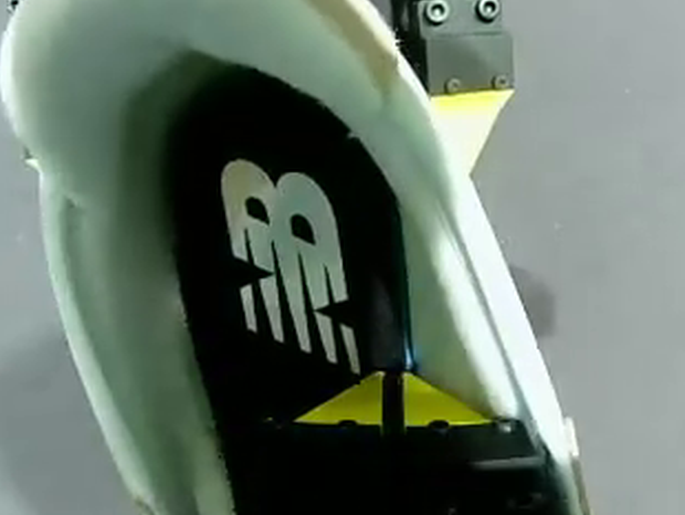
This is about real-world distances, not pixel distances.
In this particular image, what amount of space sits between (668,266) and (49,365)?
0.861ft

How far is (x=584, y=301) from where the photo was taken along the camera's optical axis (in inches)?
6.57

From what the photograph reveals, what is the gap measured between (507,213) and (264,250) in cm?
9.1

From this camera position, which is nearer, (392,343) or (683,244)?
(392,343)

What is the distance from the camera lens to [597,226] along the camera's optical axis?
164 mm

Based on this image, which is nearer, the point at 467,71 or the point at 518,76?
the point at 467,71

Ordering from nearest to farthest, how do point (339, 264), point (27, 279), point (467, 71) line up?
point (467, 71)
point (339, 264)
point (27, 279)

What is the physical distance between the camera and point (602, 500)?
17.9 centimetres

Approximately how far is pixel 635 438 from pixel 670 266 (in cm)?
8.3

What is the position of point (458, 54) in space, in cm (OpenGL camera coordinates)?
(2.5, 4.4, -9.3)

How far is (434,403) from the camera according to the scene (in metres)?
0.10

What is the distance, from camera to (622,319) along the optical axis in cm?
16.9

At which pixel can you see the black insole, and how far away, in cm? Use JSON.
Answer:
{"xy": [288, 264], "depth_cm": 11.8}

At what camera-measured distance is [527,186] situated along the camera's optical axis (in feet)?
0.53

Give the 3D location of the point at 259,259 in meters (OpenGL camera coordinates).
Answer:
(-0.021, -0.001, -0.119)

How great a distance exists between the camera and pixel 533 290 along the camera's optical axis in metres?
0.17

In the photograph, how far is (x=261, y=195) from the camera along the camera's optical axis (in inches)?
4.53

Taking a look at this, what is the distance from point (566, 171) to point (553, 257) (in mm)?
34
